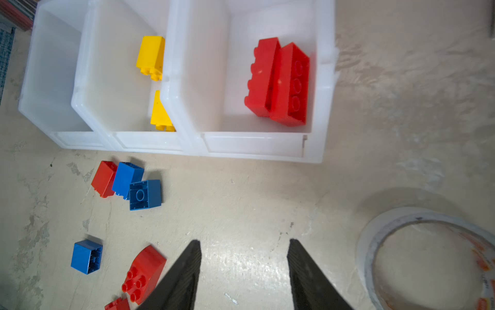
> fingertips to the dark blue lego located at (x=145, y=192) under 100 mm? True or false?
False
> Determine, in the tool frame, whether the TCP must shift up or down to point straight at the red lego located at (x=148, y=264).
Move down.
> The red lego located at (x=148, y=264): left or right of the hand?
For the red lego located at (x=148, y=264), it's left.
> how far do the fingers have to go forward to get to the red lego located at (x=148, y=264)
Roughly 72 mm ahead of the tips.
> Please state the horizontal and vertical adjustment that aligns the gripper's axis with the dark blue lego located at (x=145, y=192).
You'd move 122 mm left and 52 mm down.
